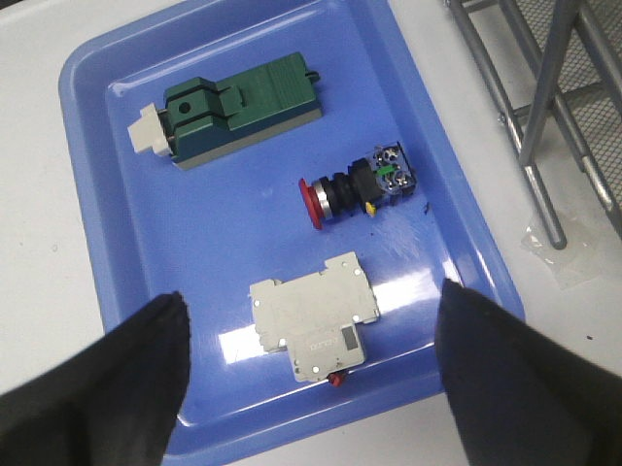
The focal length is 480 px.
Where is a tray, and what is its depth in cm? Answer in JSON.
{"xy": [219, 227], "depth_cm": 36.1}
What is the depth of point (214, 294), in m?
0.349
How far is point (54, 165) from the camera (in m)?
0.402
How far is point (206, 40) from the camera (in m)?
0.397
